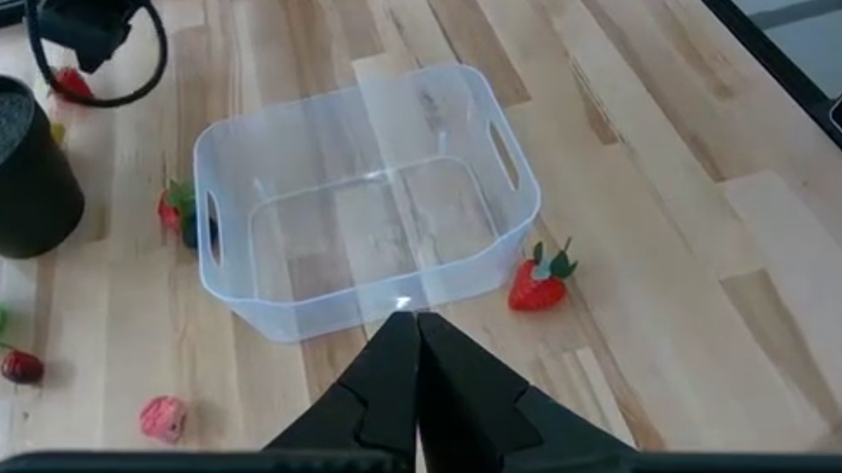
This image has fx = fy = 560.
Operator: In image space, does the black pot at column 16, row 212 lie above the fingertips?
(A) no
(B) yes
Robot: B
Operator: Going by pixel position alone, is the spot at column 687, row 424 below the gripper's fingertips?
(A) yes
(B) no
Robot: A
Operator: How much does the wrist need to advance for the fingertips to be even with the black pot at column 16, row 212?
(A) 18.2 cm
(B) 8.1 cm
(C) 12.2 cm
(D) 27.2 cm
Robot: D
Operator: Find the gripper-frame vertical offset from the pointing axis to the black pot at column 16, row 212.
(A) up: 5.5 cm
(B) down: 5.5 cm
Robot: B
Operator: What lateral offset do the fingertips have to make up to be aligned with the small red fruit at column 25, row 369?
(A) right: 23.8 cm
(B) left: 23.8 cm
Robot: B
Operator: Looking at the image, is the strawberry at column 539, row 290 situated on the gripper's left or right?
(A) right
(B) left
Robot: A
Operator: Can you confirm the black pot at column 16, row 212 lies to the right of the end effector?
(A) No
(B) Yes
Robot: A
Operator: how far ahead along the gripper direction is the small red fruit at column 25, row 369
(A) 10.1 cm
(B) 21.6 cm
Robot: B
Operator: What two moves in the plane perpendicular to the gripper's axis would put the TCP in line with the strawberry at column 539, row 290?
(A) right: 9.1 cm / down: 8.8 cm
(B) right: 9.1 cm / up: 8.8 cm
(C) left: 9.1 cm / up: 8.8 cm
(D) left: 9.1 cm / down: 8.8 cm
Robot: A
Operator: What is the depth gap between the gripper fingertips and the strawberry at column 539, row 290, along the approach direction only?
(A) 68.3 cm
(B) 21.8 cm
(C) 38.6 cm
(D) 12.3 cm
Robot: B
